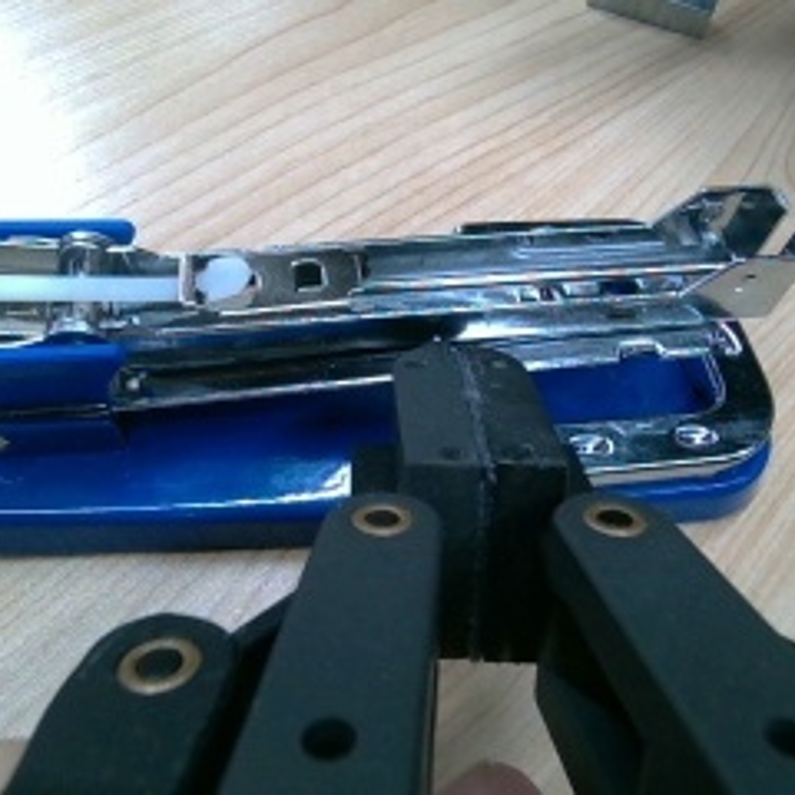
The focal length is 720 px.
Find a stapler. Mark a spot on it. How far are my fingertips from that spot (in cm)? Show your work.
Where the fingertips would meet: at (445, 410), depth ≈ 11.2 cm
Stapler: at (160, 385), depth ≈ 10.4 cm
Forward = object depth - fingertip depth = 10.4 - 11.2 = -0.8 cm
Right of the fingertips ≈ -4.2 cm
Down from the fingertips ≈ -0.4 cm
Total distance = sqrt(forward^2 + right^2 + down^2) = sqrt((-0.8)^2 + (-4.2)^2 + (-0.4)^2) = 4.3 cm
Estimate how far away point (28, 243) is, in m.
0.10
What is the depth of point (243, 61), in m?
0.19
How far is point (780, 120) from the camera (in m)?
0.19
